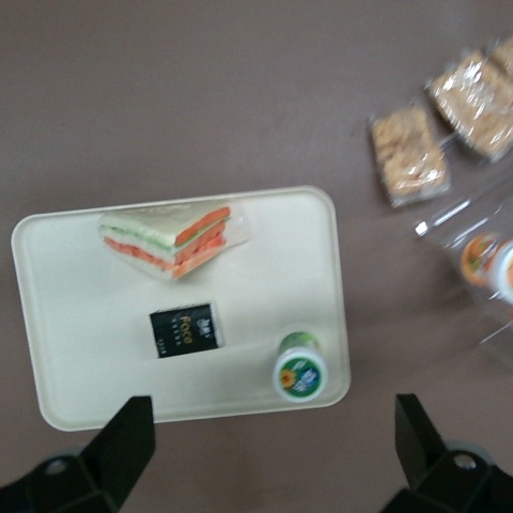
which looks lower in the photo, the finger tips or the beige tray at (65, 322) The finger tips
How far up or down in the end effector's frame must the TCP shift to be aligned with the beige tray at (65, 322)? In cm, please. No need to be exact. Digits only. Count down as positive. 7
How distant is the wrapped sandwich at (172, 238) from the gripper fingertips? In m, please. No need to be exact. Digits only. 0.27
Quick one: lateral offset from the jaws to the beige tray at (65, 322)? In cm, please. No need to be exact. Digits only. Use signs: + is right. -28
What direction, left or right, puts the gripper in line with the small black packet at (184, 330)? left
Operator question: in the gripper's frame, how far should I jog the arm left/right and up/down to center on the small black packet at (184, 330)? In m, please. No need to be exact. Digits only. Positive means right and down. (-0.13, 0.07)
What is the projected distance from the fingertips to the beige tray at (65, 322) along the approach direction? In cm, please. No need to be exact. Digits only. 34
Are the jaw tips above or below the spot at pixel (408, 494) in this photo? Above
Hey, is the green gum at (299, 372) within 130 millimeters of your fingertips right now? No
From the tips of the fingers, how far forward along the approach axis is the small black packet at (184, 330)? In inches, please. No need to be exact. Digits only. 12
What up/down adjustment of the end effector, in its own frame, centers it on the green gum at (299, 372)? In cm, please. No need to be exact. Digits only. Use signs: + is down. 10
